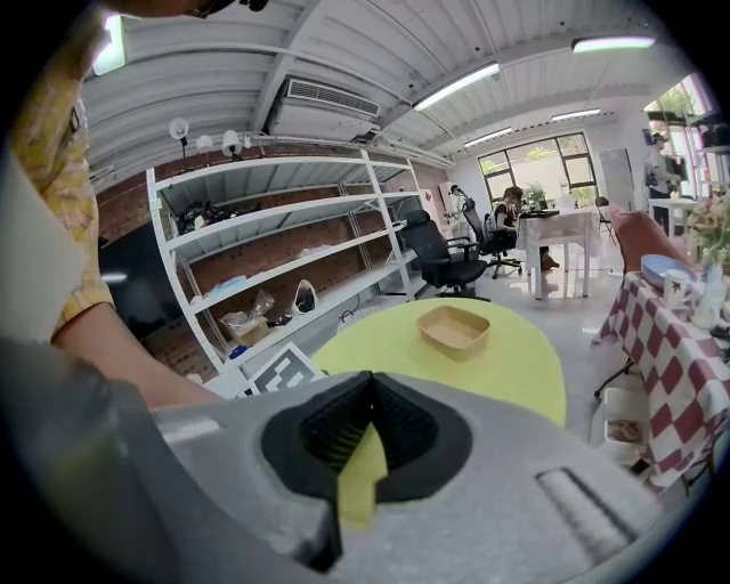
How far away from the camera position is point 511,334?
1.028 feet

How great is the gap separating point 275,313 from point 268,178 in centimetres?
138.3

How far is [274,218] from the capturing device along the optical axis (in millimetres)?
1333

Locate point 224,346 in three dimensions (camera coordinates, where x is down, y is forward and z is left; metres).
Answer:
(0.560, 1.314, 1.365)

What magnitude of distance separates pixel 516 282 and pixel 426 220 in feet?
4.626

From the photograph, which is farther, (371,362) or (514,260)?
(514,260)

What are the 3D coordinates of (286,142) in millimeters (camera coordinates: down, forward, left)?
(-1797, 1640, 999)

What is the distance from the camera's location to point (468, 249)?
1.710 m

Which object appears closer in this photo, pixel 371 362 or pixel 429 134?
pixel 371 362

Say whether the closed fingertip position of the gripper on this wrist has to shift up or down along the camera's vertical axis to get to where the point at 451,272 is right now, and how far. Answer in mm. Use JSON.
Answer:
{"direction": "up", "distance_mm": 204}

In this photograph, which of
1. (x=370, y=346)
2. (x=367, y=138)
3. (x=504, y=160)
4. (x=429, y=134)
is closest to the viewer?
(x=370, y=346)

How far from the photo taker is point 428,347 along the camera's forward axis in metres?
0.394

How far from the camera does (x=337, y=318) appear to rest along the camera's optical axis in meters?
2.291

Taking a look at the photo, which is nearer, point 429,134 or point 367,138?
point 367,138

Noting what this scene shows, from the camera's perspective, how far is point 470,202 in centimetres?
220.2

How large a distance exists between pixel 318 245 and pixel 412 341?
76.06 inches

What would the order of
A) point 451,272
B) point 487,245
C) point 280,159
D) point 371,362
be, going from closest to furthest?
point 371,362, point 280,159, point 451,272, point 487,245

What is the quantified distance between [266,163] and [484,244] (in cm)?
273.1

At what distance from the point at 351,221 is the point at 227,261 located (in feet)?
5.337

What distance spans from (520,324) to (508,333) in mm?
46

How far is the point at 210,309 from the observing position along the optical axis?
1.319m

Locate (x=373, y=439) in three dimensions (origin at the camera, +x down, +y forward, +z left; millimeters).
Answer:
(249, 227, -9)

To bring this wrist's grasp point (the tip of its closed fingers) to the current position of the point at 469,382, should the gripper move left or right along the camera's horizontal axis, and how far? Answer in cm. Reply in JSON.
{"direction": "right", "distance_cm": 19.0}

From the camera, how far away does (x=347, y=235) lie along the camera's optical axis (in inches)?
93.25

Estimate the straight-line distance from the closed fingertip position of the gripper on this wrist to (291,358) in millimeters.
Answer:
90

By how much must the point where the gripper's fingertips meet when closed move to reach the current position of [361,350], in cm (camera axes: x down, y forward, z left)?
(13.0, 37.3, 1.3)

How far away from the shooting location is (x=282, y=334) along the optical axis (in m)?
1.199
